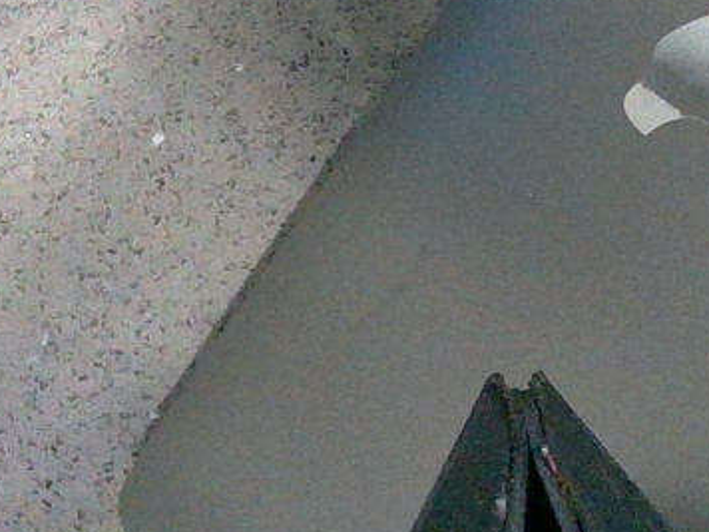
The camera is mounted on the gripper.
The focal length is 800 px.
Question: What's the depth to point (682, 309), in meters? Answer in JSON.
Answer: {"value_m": 0.191}

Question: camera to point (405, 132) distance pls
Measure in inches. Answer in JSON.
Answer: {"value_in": 8.8}

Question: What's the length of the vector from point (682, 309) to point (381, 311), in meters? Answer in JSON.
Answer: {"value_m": 0.077}

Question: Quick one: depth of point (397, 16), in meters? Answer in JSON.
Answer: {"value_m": 0.236}

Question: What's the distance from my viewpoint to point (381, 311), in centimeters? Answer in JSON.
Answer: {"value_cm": 21.3}

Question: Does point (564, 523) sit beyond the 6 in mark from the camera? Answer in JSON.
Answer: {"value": false}

